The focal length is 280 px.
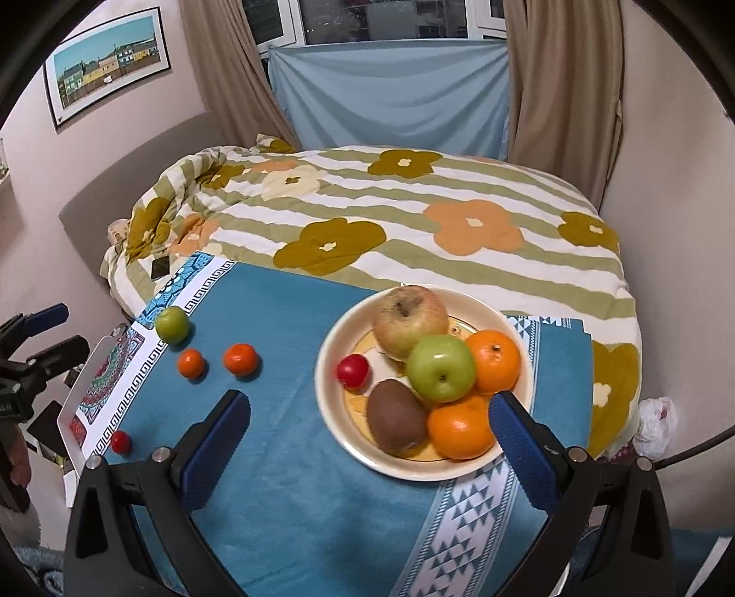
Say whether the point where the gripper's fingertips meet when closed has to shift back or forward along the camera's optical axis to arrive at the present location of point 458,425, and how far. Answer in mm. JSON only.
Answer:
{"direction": "forward", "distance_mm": 60}

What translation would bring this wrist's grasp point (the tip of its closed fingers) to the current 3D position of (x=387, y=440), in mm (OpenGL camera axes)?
(14, -63, -76)

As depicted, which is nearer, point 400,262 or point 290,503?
point 290,503

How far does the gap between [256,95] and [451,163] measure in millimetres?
1199

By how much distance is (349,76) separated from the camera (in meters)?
1.07

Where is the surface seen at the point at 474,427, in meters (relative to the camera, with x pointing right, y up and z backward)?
(0.078, -0.083, -0.185)

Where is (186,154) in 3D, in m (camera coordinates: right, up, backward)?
(-1.004, 0.884, -1.126)

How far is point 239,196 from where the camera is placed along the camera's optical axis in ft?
3.29

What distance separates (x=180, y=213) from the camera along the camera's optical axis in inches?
35.05

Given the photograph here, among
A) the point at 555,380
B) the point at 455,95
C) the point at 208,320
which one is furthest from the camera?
the point at 455,95

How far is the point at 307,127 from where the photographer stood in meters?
1.38

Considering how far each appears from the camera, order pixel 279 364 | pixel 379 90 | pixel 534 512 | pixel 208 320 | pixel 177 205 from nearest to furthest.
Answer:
pixel 534 512 < pixel 279 364 < pixel 208 320 < pixel 177 205 < pixel 379 90

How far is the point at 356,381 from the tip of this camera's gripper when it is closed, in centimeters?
12.4

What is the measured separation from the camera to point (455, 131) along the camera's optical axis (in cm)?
116.6

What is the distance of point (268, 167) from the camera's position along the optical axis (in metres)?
1.09

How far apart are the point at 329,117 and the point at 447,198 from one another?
100.8 cm

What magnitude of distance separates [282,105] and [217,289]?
4.995 ft

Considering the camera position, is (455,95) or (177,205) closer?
(177,205)

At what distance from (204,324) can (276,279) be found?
0.409 ft

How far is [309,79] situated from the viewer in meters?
1.12

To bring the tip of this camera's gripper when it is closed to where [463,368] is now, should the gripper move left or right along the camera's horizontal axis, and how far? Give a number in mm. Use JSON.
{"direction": "right", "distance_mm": 65}

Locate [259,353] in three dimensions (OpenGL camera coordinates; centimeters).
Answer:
(-12.8, -4.6, -31.2)

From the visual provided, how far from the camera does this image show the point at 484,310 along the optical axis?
0.28 meters

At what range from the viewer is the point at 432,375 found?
0.629ft

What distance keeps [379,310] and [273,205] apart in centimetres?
84.4

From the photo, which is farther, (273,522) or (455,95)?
(455,95)

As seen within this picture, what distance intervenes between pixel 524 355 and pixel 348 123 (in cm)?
154.9
